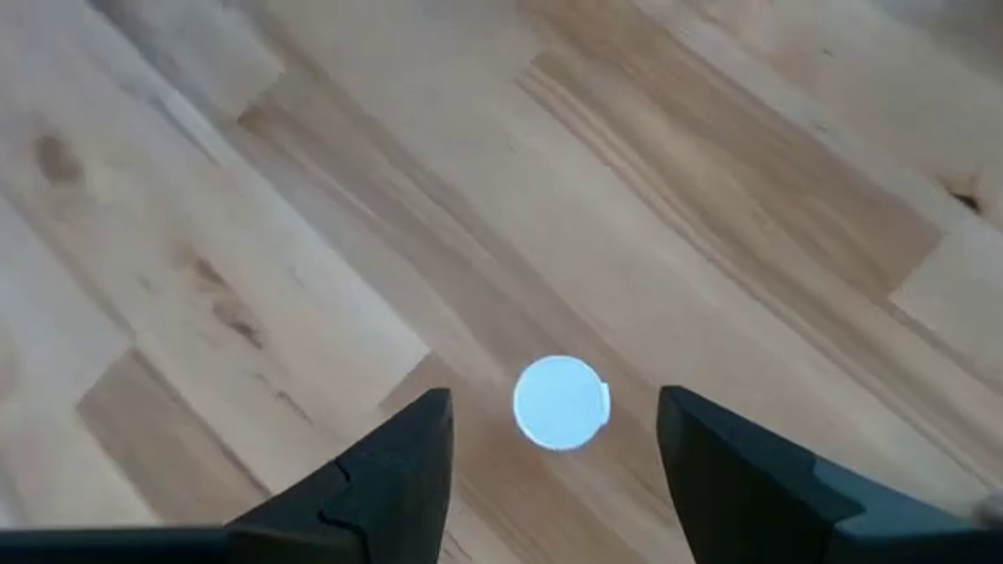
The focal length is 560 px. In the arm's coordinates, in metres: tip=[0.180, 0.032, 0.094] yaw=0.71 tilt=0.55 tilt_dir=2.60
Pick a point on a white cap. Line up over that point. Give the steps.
White cap: pixel (559, 398)
Going straight down, the gripper lands at: (582, 407)
Error right in the image ≈ -0.007 m
Error up in the image ≈ 0.002 m
Image right, in the arm's axes = (cos(yaw), sin(yaw)) = (cos(0.71), sin(0.71)) = (0.758, 0.652)
Image up, in the arm's axes = (-sin(yaw), cos(yaw)) = (-0.652, 0.758)
Move = error right × image right + error up × image up = -0.007 × (0.758, 0.652) + 0.002 × (-0.652, 0.758) = (-0.007, -0.003) m
Goal = tip + move = (0.180, 0.032) + (-0.007, -0.003) = (0.173, 0.029) m
Length of the move = √((-0.007)² + (-0.003)²) = 0.008 m
Already lined up (within 0.02 m)? 0.008 < 0.02, so yes
